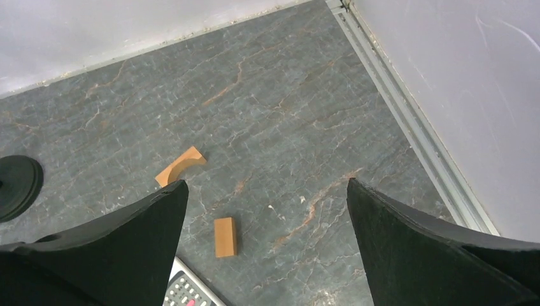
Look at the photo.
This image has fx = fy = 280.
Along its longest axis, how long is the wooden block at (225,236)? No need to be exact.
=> around 0.05 m
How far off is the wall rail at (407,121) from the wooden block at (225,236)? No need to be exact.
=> around 0.33 m
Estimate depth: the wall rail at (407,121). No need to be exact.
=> around 0.43 m
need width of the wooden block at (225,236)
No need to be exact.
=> around 0.03 m
